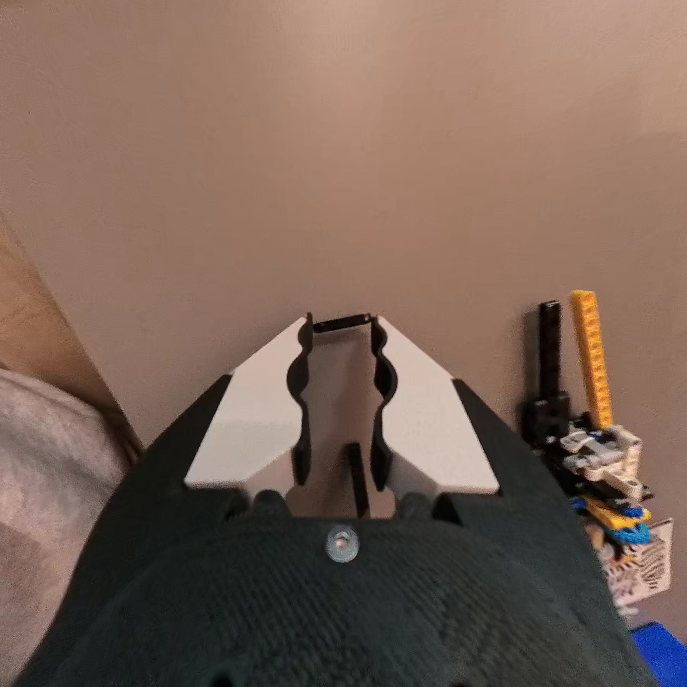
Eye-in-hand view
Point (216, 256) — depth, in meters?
0.148
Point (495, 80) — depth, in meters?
0.143
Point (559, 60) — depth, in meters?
0.145
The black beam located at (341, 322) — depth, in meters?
0.157
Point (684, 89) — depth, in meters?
0.157
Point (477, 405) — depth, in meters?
0.083
